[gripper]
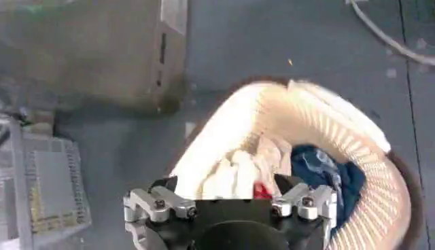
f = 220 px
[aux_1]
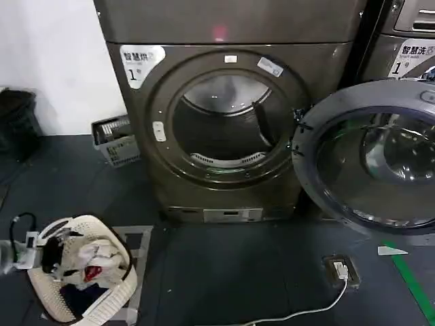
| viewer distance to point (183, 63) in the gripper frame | 17.9 in |
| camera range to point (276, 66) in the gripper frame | 14.6 in |
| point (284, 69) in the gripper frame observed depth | 14.4 in |
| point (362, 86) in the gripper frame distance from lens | 12.3 in |
